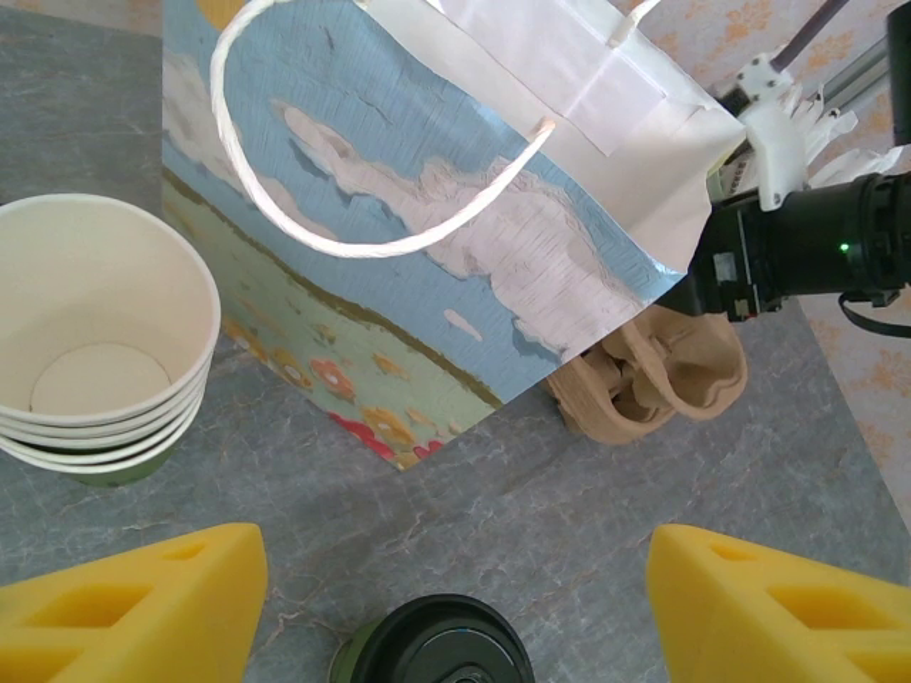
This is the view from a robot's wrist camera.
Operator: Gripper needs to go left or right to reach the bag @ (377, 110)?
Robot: left
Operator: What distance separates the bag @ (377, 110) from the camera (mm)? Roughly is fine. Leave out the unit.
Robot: 187
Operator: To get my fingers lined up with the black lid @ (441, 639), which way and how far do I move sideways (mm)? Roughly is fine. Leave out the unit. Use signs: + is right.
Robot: -6
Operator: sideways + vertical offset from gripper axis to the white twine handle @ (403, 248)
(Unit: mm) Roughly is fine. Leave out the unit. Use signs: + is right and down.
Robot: -14, -31
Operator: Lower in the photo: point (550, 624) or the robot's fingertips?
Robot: point (550, 624)
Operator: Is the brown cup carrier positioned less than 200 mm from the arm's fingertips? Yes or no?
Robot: no
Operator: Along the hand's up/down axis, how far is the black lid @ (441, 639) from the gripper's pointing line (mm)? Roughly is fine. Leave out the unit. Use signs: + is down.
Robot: 151
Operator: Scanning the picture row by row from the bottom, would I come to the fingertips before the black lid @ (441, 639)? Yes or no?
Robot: no
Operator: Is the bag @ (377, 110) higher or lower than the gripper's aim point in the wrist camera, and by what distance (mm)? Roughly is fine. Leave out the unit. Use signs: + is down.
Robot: -61
